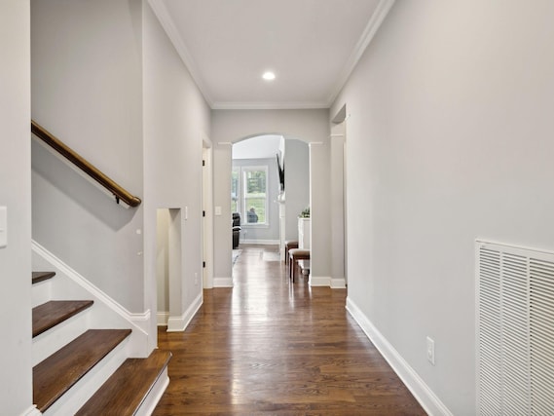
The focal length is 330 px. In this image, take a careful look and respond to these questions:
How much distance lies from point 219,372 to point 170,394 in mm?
368

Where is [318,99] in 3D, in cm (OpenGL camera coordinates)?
(58, 150, -457)

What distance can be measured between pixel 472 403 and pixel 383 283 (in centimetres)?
117

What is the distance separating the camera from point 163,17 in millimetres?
2490

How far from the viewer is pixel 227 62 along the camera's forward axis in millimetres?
3382

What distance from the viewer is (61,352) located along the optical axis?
1762 millimetres

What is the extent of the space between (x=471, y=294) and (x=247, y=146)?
321 inches

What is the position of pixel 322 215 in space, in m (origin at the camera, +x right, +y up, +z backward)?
(0.66, -0.11, -4.75)

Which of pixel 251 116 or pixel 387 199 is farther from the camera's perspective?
pixel 251 116

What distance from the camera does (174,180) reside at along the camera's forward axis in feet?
9.41

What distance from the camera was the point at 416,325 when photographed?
1998 mm

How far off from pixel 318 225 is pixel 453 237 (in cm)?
316

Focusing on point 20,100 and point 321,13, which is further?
point 321,13

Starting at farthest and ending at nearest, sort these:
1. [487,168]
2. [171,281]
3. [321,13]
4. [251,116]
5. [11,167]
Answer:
1. [251,116]
2. [171,281]
3. [321,13]
4. [487,168]
5. [11,167]

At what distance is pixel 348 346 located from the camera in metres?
2.72

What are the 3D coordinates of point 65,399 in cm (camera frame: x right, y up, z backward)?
(-94, -85, -145)

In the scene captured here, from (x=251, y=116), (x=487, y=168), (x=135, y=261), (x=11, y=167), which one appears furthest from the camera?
(x=251, y=116)

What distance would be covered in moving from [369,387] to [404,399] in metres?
0.22

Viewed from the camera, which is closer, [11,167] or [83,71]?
[11,167]

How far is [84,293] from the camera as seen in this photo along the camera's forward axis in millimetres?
2073

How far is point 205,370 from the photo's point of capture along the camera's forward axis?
2312 millimetres

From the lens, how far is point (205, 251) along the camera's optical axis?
4619 millimetres

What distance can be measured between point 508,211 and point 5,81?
176 centimetres
